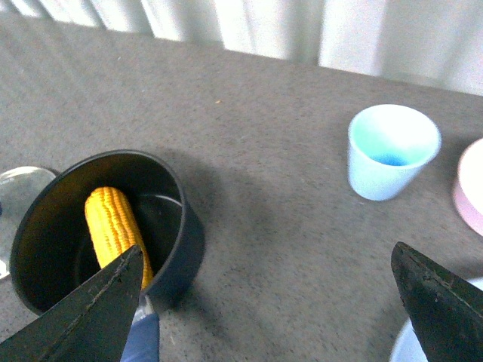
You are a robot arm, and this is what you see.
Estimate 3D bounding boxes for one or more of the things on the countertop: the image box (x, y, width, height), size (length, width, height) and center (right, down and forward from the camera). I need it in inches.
light blue cup: [348, 104, 93, 97]; [3.0, 2.9, 3.4]; [5.8, -0.8, 12.4] in

